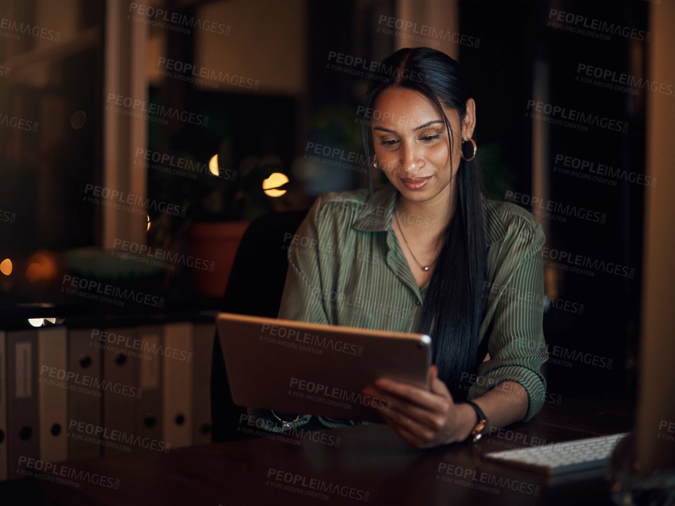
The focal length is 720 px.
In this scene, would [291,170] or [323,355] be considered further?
[291,170]

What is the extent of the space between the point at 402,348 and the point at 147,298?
152cm

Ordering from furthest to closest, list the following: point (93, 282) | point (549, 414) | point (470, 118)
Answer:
point (93, 282) → point (470, 118) → point (549, 414)

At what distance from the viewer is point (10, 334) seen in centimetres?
183

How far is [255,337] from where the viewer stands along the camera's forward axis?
1.07m

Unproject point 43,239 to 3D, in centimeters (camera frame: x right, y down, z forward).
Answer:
(-94, -4, 231)

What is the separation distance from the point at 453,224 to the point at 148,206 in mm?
1220

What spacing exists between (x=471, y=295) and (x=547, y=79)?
1.56 meters

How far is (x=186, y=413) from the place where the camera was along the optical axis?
7.06 ft

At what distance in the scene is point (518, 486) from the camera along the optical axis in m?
0.88

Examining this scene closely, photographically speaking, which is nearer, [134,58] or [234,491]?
[234,491]

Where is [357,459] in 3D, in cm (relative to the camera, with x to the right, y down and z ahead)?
(3, 29, 102)

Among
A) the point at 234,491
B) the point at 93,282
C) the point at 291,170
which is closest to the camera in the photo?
the point at 234,491

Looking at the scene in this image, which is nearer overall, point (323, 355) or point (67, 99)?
point (323, 355)

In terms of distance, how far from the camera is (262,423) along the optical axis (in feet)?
4.82

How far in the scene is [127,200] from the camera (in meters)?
2.50

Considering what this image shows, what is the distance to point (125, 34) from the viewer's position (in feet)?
8.21

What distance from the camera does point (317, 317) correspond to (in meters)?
1.61

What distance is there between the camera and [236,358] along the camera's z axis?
1.12 meters

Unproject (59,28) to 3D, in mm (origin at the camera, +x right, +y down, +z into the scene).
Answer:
(-915, -740, 2380)

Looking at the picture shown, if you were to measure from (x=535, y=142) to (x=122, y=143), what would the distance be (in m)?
1.58

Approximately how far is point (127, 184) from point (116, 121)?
0.71 feet

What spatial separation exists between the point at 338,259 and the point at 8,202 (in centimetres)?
119
